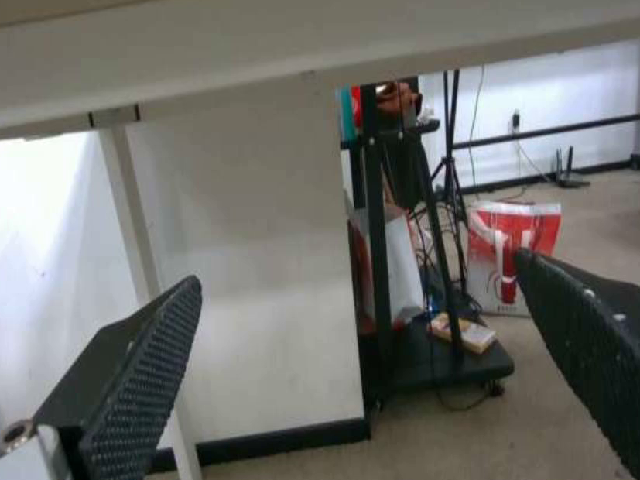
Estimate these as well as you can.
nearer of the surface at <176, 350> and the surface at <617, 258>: the surface at <176, 350>
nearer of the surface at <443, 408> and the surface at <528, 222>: the surface at <443, 408>
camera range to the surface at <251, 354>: 36.9 in
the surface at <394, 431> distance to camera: 39.2 in
